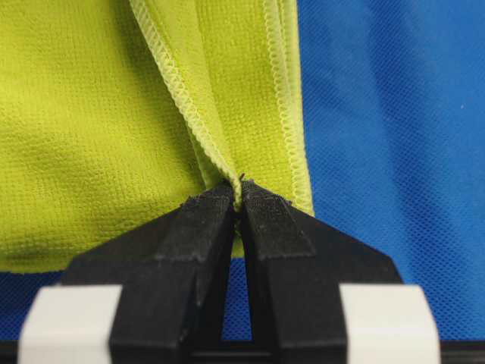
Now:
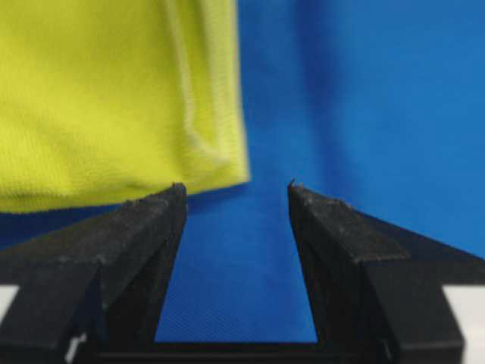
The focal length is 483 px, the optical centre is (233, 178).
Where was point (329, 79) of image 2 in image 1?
[425, 106]
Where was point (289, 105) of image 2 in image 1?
[371, 138]
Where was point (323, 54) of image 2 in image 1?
[418, 73]
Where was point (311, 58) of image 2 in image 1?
[402, 77]
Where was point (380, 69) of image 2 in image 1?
out of view
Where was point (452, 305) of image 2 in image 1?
on the gripper
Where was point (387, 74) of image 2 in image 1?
out of view
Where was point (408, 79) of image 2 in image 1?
out of view
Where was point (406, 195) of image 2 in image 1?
out of view
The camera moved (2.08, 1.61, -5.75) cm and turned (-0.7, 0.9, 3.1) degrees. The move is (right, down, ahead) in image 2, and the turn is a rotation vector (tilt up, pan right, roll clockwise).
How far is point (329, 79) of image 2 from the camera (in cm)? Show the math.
Match in image 1: (425, 106)
Lens distortion: small
With the camera's turn undone = (425, 106) rotated by (0.7, -0.9, -3.1) degrees = (412, 90)
Parallax in x = 412 - 329 = 83 px
Pixels from centre = 412 - 233 = 179 px
Depth = (focal length * move right - pixels from centre * move ahead) / parallax = (483 * 2.08 - 179 * (-5.75)) / 83 = (1004.64 - (-1029.25)) / 83 = 2033.89 / 83 = 24.5 cm
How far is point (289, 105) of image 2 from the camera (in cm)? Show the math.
Match in image 1: (371, 138)
Lens distortion: small
With the camera's turn undone = (371, 138) rotated by (0.7, -0.9, -3.1) degrees = (360, 125)
Parallax in x = 360 - 289 = 71 px
Pixels from centre = 360 - 233 = 127 px
Depth = (focal length * move right - pixels from centre * move ahead) / parallax = (483 * 2.08 - 127 * (-5.75)) / 71 = (1004.64 - (-730.25)) / 71 = 1734.89 / 71 = 24.4 cm
